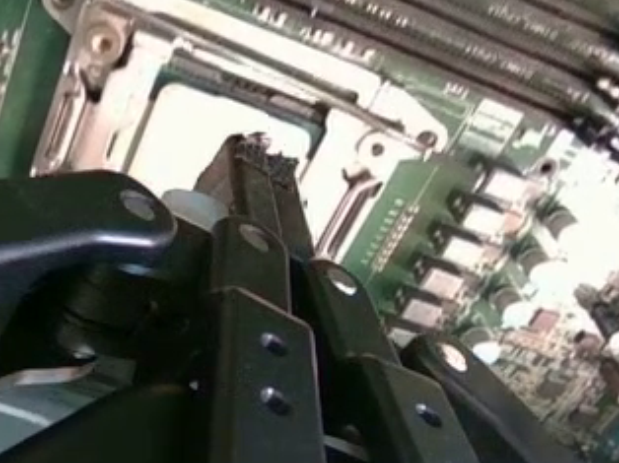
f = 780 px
The real-world distance between the spot at [60, 257] and the spot at [223, 89] is approximately 9.5cm.
Comparing the spot at [140, 24] with the spot at [531, 432], the nearer to the camera is the spot at [531, 432].
In this image, the depth of the spot at [273, 365] is roughly 8.9cm.
Along the camera's viewing axis, the spot at [60, 257] is 9.6cm out.
